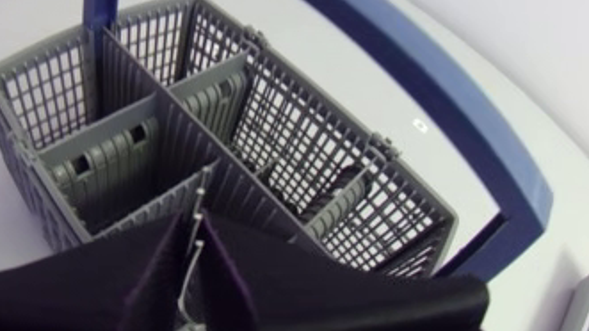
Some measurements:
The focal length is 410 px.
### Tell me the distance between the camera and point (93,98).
Point (93,98) has a depth from the camera of 9.2 inches.

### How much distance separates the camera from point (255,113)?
The distance from the camera to point (255,113) is 10.3 inches.

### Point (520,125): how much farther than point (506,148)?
Measured from the camera, point (520,125) sits behind point (506,148) by 16.6 inches.

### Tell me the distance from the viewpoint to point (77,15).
The image puts point (77,15) at a depth of 14.2 inches.

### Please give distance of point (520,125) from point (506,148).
distance from point (520,125) to point (506,148) is roughly 19.9 inches

